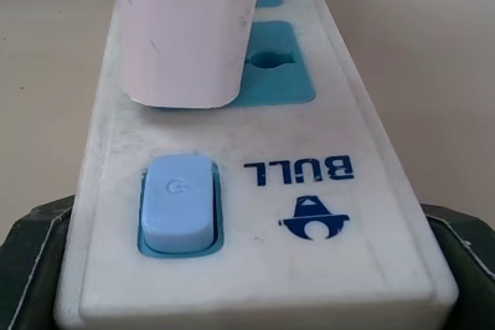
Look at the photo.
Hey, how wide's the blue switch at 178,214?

0.4 inches

